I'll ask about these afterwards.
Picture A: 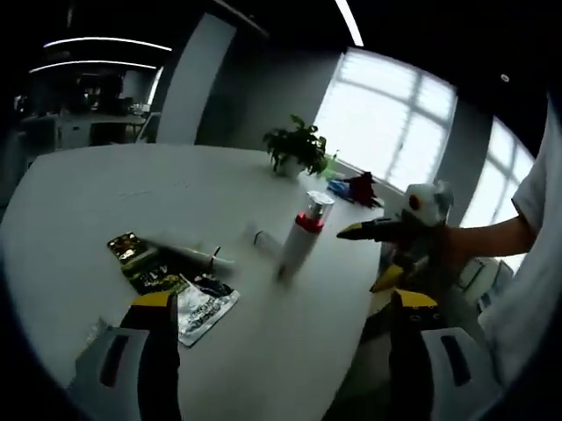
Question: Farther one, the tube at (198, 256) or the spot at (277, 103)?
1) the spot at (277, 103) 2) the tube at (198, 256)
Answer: 1)

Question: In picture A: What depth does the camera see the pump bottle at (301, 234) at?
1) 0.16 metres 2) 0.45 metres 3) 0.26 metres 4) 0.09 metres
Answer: 3)

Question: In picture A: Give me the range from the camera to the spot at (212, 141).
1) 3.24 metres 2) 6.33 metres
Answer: 1)

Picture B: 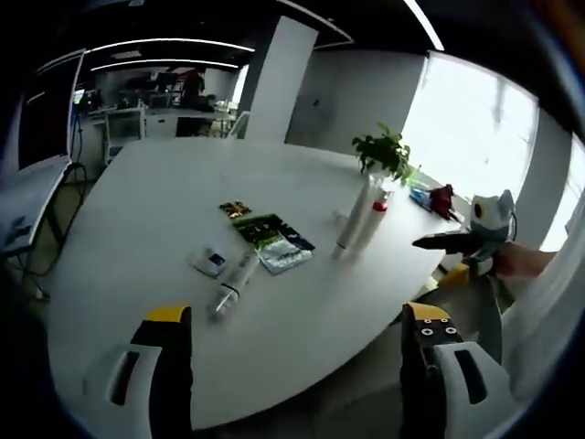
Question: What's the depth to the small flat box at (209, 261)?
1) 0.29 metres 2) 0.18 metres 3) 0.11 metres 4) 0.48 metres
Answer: 1)

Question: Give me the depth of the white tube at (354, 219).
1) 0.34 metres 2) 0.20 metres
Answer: 1)

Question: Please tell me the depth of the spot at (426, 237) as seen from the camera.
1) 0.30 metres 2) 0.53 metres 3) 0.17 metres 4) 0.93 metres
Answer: 1)

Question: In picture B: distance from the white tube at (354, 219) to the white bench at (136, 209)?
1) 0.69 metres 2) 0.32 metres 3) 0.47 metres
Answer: 3)

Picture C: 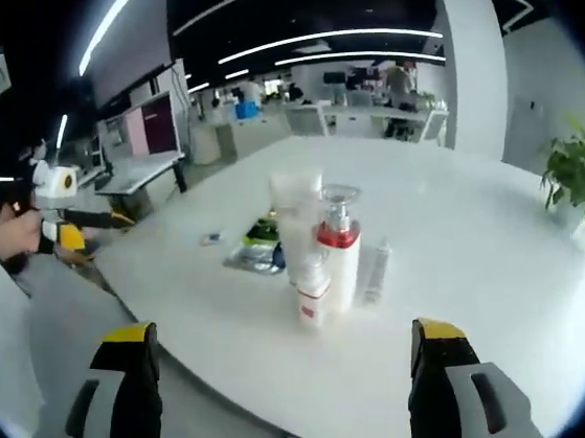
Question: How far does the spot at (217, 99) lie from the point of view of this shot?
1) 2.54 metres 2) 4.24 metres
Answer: 2)

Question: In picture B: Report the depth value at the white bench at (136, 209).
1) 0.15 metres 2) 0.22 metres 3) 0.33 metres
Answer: 3)

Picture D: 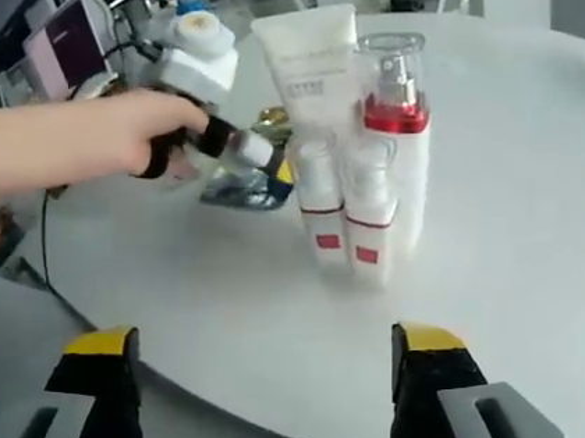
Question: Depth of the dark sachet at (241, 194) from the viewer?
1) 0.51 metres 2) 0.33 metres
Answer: 2)

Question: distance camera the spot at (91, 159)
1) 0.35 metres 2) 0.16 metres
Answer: 2)

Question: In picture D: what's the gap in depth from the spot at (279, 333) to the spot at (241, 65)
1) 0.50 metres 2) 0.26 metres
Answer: 1)

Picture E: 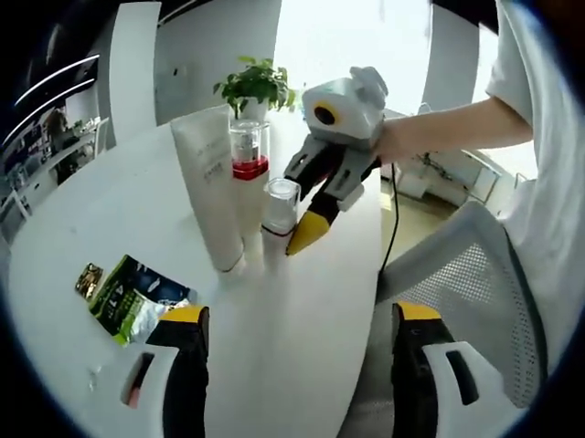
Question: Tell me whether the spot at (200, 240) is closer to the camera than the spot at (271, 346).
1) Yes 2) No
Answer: 2)

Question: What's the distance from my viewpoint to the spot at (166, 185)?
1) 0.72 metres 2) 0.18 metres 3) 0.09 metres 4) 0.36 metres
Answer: 4)

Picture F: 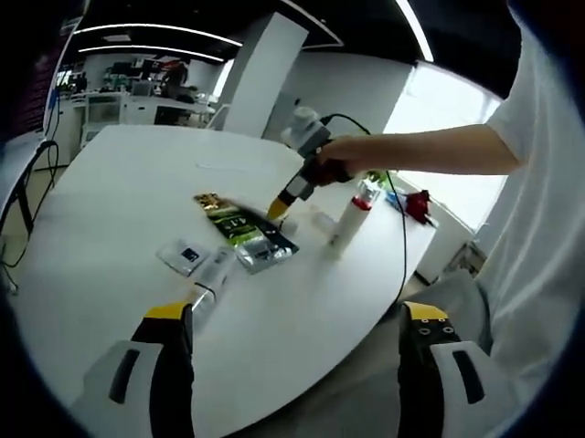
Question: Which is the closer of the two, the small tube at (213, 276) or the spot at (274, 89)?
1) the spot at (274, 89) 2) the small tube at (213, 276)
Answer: 2)

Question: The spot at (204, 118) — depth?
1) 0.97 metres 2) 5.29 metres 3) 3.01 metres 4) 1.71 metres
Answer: 3)

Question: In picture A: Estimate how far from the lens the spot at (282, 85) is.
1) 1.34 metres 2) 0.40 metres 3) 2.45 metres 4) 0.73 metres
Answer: 3)

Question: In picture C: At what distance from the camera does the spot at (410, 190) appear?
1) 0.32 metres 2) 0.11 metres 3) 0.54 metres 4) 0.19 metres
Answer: 3)

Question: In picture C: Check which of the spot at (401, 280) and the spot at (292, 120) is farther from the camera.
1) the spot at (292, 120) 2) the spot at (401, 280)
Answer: 1)

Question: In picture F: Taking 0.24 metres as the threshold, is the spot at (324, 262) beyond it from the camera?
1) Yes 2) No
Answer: 1)

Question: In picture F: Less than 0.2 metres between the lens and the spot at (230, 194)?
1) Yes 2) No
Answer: 2)

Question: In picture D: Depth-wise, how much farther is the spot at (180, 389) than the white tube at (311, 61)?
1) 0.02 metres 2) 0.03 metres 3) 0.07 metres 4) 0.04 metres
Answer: 4)

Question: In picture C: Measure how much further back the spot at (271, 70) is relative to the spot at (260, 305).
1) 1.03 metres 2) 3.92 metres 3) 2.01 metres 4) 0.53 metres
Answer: 2)

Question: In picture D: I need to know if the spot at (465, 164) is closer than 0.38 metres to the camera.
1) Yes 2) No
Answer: 1)

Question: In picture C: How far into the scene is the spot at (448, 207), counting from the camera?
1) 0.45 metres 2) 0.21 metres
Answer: 1)

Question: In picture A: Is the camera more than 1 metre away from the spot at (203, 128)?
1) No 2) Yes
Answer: 2)

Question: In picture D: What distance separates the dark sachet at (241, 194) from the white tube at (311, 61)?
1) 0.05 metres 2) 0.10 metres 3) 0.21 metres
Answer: 3)

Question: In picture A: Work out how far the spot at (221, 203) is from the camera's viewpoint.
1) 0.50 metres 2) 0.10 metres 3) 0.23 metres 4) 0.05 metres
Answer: 1)

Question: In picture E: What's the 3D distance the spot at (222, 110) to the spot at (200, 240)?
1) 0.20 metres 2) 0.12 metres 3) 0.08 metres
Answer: 1)

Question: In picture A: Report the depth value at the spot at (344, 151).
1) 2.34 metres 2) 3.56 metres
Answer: 1)

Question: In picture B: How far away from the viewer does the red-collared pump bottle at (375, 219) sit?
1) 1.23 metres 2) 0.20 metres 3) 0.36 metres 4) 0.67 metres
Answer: 3)

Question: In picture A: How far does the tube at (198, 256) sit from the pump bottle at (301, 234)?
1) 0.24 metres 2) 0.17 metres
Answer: 2)

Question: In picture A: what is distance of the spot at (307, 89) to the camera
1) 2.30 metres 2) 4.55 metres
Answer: 1)

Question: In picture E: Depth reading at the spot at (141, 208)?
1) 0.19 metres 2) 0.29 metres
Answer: 2)

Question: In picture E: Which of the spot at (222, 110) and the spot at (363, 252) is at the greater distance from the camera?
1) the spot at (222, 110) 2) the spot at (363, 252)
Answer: 2)

